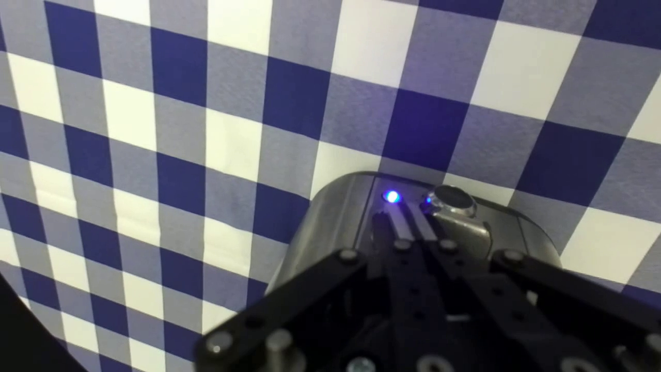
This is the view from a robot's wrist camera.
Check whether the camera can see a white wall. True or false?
false
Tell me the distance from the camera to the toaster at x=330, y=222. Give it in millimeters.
193
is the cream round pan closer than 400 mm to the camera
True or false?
not in the image
